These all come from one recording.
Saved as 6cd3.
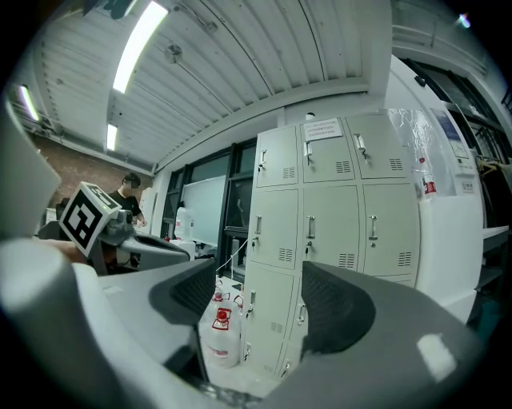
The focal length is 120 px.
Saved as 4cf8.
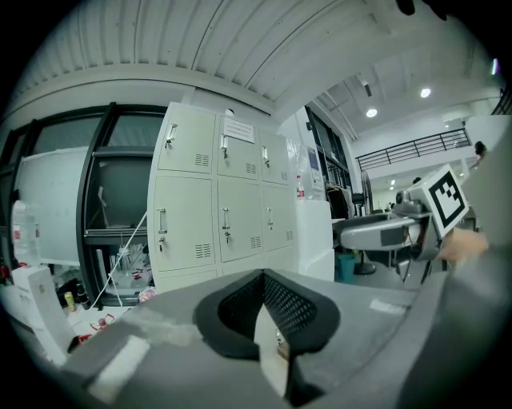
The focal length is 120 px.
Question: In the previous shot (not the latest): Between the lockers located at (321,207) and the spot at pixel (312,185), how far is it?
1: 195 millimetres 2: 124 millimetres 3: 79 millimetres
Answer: 2

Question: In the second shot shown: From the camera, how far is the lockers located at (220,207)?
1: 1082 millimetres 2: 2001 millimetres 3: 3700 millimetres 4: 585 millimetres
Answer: 4

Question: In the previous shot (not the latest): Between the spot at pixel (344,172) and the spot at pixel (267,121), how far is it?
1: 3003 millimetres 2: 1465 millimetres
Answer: 2

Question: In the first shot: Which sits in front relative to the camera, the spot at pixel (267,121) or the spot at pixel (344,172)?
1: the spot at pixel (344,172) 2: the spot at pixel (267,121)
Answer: 1

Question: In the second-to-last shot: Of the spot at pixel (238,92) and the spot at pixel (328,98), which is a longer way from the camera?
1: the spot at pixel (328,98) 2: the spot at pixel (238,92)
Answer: 2

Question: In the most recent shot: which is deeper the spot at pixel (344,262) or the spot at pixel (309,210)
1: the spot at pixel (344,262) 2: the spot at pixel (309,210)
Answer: 1

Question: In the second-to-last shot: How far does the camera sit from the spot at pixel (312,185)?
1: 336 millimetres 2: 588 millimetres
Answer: 2

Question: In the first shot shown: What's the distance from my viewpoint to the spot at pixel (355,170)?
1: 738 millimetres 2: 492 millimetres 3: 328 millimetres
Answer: 2

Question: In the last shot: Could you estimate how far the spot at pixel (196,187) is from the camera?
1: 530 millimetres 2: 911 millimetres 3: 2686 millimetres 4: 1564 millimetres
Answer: 1

